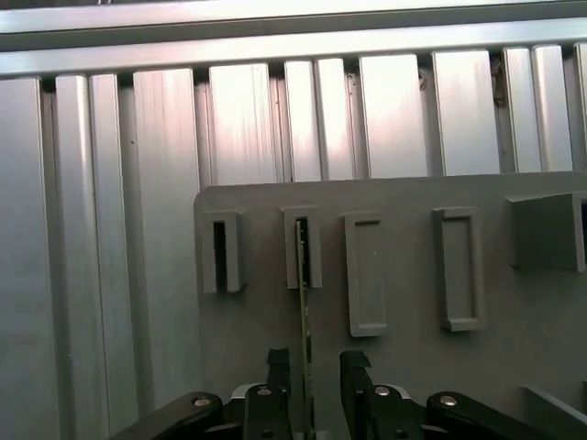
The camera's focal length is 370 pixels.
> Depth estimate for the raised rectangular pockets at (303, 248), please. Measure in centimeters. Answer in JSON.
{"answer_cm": 16.1}
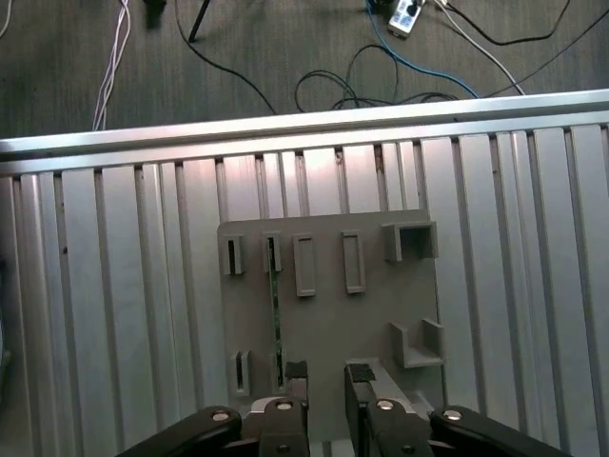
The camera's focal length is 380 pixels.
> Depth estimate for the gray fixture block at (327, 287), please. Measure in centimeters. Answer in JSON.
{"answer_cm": 36.4}
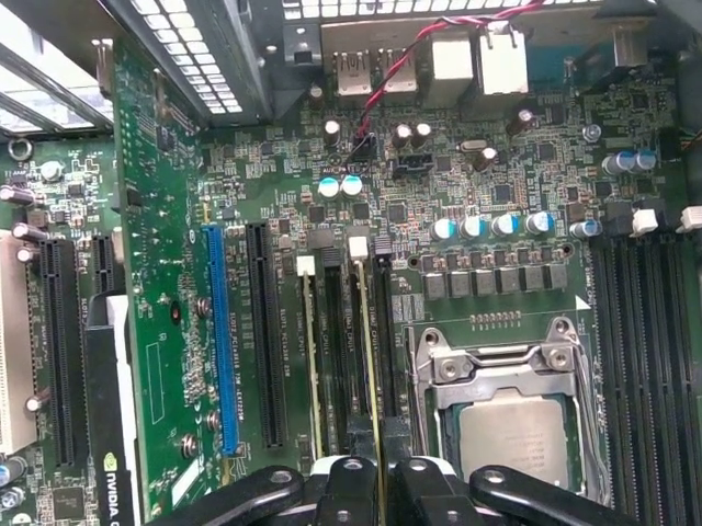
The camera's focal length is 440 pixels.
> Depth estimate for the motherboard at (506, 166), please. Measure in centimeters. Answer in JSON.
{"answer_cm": 18.6}
